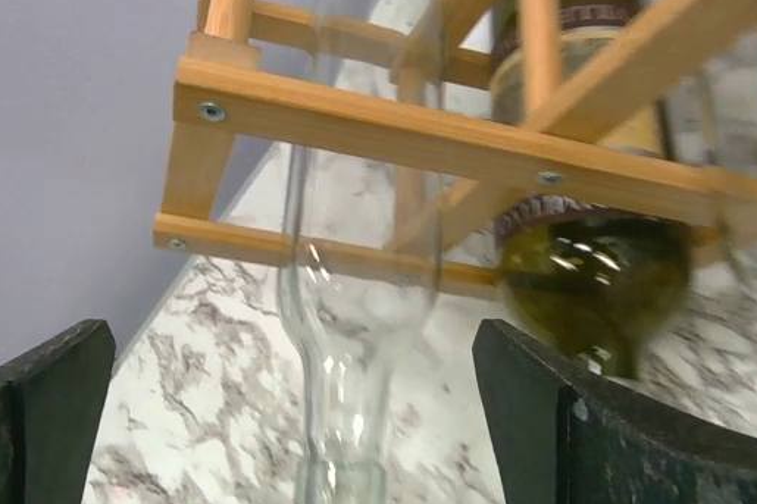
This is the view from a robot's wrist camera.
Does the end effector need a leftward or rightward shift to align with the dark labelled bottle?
right
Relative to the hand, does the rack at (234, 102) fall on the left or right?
left
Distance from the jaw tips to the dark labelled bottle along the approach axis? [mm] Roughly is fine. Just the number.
65
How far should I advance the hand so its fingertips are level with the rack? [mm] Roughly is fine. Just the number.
60
